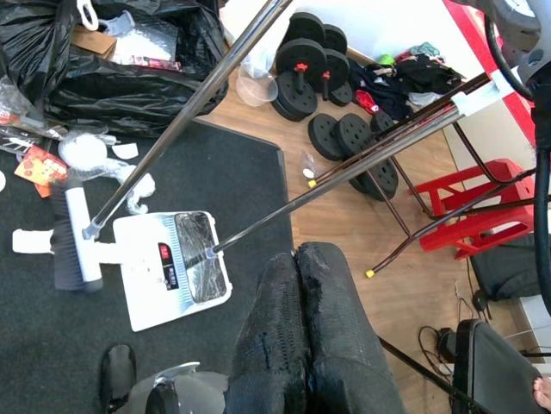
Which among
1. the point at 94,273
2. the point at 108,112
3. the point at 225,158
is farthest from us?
the point at 225,158

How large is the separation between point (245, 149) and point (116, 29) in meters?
0.46

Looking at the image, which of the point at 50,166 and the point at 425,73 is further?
the point at 425,73

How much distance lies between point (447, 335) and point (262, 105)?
3.778 feet

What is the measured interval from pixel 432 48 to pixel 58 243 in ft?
5.66

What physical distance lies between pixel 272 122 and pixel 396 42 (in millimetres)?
835

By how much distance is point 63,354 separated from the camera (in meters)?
0.65

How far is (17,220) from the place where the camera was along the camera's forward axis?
2.184ft

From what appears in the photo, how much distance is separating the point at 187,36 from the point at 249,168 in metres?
0.40

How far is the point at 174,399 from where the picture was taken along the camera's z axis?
16.64 inches

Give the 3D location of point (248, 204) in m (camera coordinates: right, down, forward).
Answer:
(-0.095, 0.002, 1.025)

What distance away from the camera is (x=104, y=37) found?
30.33 inches

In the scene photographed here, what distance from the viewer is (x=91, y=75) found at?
2.263 ft

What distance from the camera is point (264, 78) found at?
1.23m

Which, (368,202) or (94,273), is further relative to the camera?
(368,202)

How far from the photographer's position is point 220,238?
0.93 meters

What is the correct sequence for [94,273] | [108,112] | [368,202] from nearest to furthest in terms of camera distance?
1. [94,273]
2. [108,112]
3. [368,202]

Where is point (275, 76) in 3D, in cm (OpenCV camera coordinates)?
(-1.8, -47.8, 130.0)

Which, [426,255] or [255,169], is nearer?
[255,169]

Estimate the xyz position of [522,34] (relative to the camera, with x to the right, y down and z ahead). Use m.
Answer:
(0.161, -0.113, 0.233)

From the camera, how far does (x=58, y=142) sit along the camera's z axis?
2.446 ft

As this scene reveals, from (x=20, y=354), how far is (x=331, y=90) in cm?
127.2

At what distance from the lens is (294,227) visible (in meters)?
1.12
